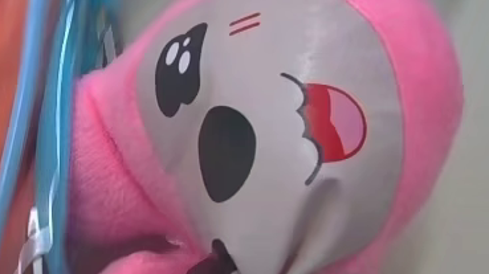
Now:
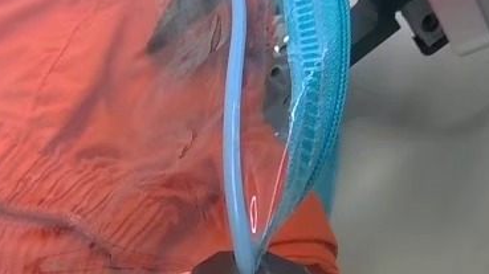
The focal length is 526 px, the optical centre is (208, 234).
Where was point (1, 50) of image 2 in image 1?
out of view
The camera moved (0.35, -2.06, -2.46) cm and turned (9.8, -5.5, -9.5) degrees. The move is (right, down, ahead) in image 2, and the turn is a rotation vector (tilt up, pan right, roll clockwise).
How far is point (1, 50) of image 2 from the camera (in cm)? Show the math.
Match in image 1: out of view, so can't triangulate
Estimated depth ≈ 21.5 cm
